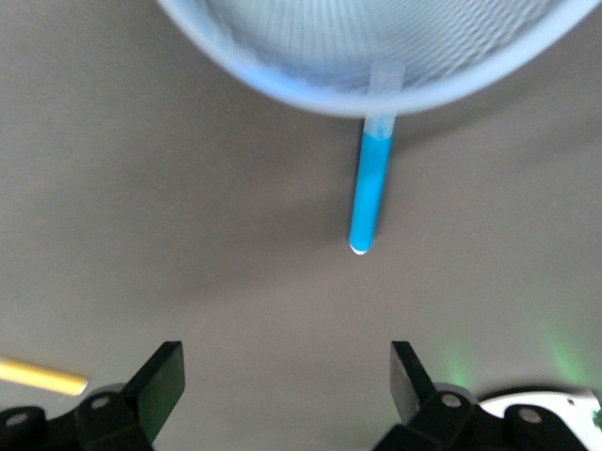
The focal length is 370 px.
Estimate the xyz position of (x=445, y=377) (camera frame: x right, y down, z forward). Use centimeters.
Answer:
(18.2, 19.3, 46.4)

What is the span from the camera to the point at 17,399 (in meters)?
0.546

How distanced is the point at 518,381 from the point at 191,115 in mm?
514

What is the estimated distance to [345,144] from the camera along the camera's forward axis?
0.677 ft

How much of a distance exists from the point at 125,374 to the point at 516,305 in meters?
0.463

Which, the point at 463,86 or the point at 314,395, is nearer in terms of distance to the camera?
the point at 463,86

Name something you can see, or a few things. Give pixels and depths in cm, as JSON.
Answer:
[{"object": "blue marker", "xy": [367, 193], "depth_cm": 22.1}]

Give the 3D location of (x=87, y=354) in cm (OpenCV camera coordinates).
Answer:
(-25.4, 15.0, 42.3)

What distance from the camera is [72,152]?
21.1 centimetres

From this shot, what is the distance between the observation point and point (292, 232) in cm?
26.2

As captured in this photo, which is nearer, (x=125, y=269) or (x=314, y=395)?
(x=125, y=269)

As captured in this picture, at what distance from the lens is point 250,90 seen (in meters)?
0.183

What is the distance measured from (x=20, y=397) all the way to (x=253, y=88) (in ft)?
2.050

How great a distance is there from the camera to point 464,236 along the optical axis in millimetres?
263

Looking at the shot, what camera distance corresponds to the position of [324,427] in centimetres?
64.8

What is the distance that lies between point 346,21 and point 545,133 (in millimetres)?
129

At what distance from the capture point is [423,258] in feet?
0.930

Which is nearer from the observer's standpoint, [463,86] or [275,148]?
[463,86]
